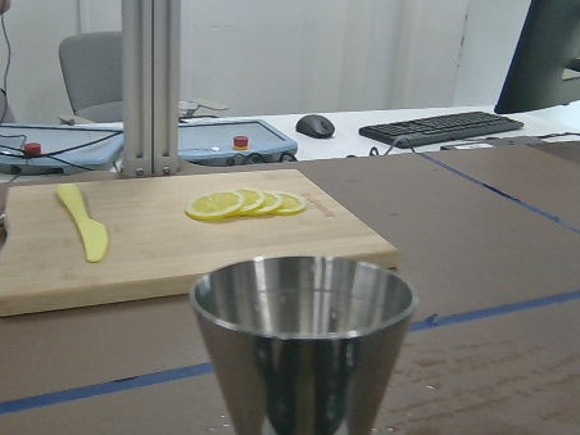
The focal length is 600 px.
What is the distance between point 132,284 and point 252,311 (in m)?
0.316

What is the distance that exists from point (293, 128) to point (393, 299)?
128.0 centimetres

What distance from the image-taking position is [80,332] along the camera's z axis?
1.351 feet

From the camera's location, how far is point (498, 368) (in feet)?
1.350

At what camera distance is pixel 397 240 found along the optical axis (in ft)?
1.955

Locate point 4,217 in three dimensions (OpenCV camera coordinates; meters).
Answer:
(-0.265, 0.000, 0.542)

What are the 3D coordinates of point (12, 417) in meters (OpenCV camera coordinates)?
(-0.156, 0.113, 0.332)

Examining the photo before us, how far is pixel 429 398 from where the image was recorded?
377 millimetres

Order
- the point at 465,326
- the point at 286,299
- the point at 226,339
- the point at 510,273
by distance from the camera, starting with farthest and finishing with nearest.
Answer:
the point at 510,273 → the point at 465,326 → the point at 286,299 → the point at 226,339

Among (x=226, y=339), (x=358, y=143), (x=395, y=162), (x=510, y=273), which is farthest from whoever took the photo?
(x=358, y=143)

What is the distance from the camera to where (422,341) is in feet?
1.422

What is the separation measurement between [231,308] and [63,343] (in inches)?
11.50

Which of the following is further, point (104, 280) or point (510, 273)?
point (510, 273)

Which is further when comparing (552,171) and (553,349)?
(552,171)

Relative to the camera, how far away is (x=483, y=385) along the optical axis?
0.394 m

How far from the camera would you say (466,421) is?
36.0cm

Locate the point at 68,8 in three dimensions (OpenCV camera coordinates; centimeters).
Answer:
(-89.8, -84.9, 234.5)

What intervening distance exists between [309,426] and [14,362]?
12.47 inches

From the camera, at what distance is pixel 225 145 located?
44.59 inches

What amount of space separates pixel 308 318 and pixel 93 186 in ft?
1.695

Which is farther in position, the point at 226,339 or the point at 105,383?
the point at 105,383

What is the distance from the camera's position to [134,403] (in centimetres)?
35.1

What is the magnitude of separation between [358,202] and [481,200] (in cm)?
15.0
